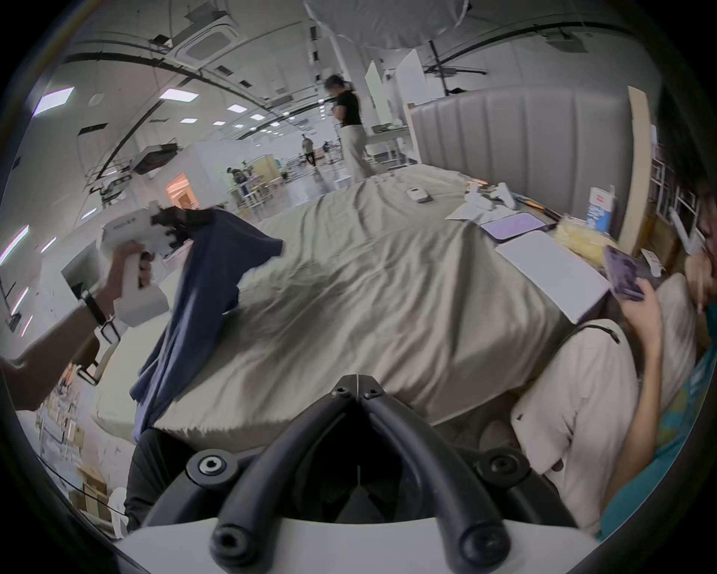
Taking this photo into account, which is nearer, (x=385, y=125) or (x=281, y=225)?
(x=281, y=225)

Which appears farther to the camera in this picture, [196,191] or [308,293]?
[196,191]

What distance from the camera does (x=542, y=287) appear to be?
0.261 meters

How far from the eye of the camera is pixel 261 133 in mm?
5717

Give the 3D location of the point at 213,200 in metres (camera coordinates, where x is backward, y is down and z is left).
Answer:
(-5.683, -2.910, 4.889)

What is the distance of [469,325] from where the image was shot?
0.267m

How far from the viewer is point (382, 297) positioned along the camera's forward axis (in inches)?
14.20

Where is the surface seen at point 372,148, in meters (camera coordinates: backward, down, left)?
(-4.838, -3.652, -0.361)

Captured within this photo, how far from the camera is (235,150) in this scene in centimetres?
574.8

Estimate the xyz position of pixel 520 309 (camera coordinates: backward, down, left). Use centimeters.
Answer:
(-25.2, 3.3, -23.8)

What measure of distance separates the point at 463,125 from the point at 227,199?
23.915 ft

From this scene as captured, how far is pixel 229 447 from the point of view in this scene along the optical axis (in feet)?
0.833

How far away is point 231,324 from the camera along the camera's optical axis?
42.8 centimetres

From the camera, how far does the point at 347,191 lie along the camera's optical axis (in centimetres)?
99.5

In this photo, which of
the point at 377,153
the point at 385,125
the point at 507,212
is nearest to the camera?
the point at 507,212

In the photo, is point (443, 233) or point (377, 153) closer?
point (443, 233)

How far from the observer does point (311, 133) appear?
6.161 metres

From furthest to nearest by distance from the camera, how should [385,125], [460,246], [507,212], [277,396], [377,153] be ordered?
[377,153]
[385,125]
[507,212]
[460,246]
[277,396]

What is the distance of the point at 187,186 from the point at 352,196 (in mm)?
7852

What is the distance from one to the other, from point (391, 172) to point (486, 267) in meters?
0.983

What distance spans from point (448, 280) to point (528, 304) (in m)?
0.139

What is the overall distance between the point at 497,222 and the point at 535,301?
258 mm

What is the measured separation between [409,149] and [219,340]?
418.9 cm
